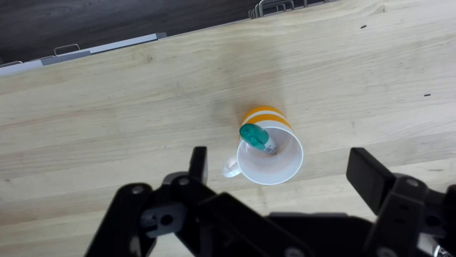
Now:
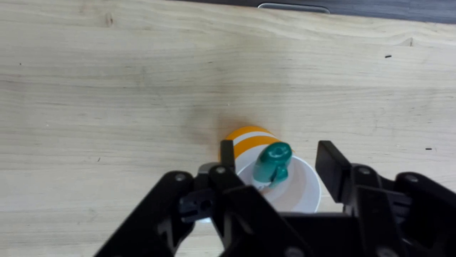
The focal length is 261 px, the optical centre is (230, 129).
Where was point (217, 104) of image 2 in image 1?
[231, 95]
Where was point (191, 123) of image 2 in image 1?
[216, 112]
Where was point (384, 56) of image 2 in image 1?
[360, 27]
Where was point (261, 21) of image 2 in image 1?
[248, 30]
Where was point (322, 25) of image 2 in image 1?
[297, 19]
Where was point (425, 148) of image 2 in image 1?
[423, 95]
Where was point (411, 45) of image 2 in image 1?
[384, 11]
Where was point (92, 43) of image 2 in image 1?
[144, 75]
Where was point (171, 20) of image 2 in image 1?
[187, 47]
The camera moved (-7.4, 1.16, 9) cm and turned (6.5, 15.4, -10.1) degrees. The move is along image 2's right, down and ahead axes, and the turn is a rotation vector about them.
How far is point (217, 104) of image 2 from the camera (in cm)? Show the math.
In image 1: (231, 95)
Lens distortion: small
With the camera's turn undone = (231, 95) rotated by (-6.5, -15.4, 10.1) degrees = (163, 119)
Disparity in x = 163 − 217 = -54 px
Pixels from centre = 163 − 230 = -67 px
Depth = (focal length × move right − pixels from centre × move ahead) / disparity = (261 × (-7.4) − (-67) × 9) / (-54) = (-1931.4 − (-603)) / (-54) = -1328.4 / (-54) = 24.6 cm
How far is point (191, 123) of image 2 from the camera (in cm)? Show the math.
In image 1: (216, 112)
Lens distortion: small
With the camera's turn undone = (216, 112) rotated by (-6.5, -15.4, 10.1) degrees = (144, 133)
Disparity in x = 144 − 191 = -47 px
Pixels from centre = 144 − 230 = -86 px
Depth = (focal length × move right − pixels from centre × move ahead) / disparity = (261 × (-7.4) − (-86) × 9) / (-47) = (-1931.4 − (-774)) / (-47) = -1157.4 / (-47) = 24.6 cm
